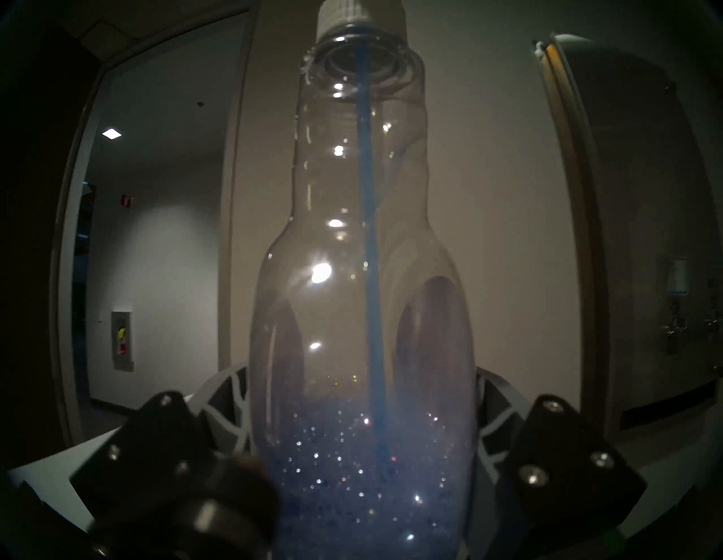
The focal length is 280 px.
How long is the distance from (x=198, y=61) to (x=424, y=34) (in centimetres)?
178.1

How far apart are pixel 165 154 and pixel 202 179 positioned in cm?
48.8

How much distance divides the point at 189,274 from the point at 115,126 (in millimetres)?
1488

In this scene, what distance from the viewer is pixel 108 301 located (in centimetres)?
261.3

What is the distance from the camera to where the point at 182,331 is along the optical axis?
7.937 feet

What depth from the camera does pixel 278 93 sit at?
755 millimetres

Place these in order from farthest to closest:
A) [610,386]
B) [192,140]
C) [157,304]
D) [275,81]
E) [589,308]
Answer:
[157,304]
[192,140]
[275,81]
[589,308]
[610,386]

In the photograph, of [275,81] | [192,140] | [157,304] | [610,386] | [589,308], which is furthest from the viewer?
[157,304]

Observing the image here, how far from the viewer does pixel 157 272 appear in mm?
2498

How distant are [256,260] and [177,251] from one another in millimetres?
2287

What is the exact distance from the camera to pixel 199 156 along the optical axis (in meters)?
2.47

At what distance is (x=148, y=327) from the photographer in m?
2.49

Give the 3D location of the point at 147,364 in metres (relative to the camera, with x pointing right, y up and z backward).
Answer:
(-2.157, -0.843, -2.482)

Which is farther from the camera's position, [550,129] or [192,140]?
[192,140]

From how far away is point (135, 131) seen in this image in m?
2.00

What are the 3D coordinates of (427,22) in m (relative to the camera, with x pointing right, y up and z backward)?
(0.127, 0.492, -0.437)

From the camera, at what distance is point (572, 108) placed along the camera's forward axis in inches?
14.02

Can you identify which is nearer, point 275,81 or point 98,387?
point 275,81

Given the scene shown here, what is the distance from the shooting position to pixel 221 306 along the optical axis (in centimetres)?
73.1

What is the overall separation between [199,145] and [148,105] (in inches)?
23.43

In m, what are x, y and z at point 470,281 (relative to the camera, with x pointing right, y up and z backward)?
(0.159, 0.000, -0.393)

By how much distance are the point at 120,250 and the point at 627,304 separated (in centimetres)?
376.3

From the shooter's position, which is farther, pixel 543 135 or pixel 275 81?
pixel 275 81
